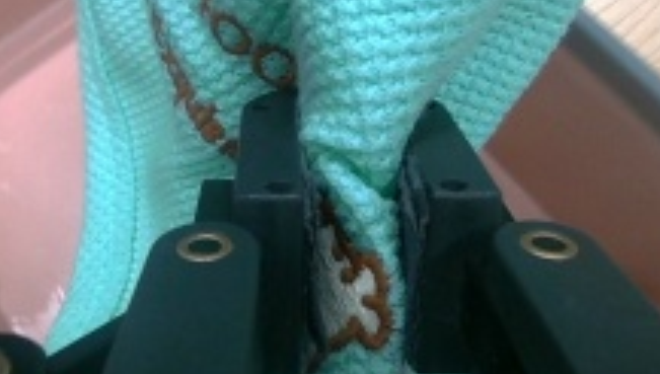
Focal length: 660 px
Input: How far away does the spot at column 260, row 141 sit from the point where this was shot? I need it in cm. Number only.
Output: 9.2
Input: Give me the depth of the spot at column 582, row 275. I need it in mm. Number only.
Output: 72
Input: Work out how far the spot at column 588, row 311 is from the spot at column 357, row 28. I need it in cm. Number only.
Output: 4.4
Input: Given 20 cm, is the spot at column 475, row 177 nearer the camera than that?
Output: yes
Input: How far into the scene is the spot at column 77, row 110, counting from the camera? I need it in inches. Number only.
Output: 10.3
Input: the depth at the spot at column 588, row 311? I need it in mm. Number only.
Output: 66
